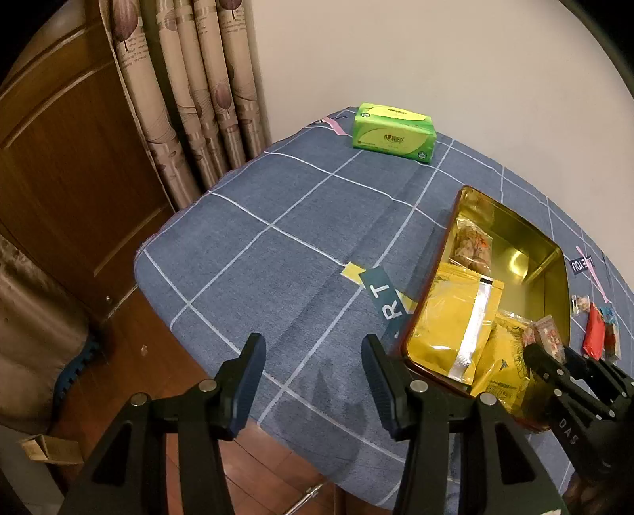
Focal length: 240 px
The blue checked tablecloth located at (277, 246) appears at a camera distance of 10.1 inches.
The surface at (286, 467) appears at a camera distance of 20.5 inches.
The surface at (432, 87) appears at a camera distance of 14.0 inches.
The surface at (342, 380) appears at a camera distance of 7.1 inches.
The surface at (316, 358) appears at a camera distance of 7.5 inches.
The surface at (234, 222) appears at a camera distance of 11.0 inches.
